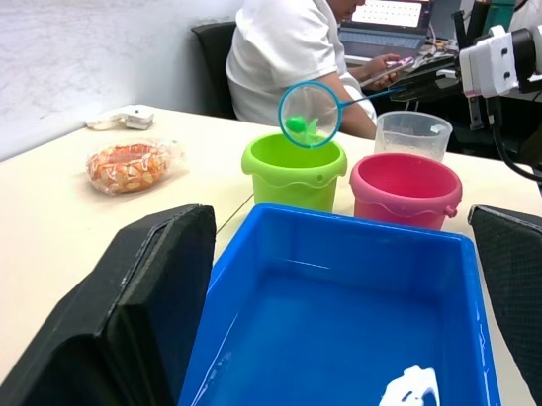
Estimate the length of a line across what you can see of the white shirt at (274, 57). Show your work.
Physical span ~ 28.0 cm
Endpoints: (227, 73), (338, 37)
Span in the image = sqrt((338 - 227)**2 + (73 - 37)**2) = 117 px
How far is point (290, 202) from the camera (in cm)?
38.1
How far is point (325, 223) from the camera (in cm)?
32.2
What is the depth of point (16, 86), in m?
0.591
